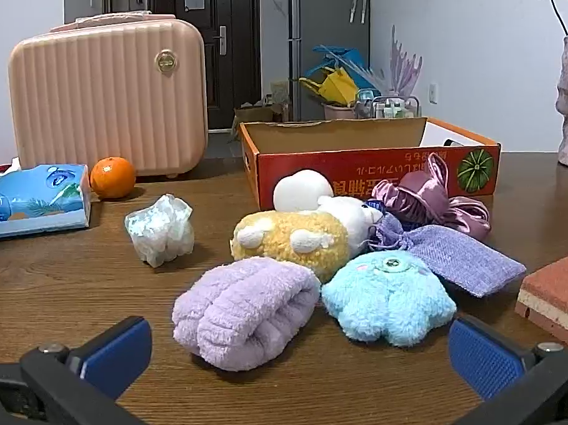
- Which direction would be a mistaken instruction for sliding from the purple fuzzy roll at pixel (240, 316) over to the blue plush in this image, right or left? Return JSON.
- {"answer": "left"}
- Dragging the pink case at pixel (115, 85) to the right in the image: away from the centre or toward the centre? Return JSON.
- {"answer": "toward the centre"}
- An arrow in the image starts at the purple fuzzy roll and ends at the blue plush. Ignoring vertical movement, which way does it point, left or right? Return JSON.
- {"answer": "right"}
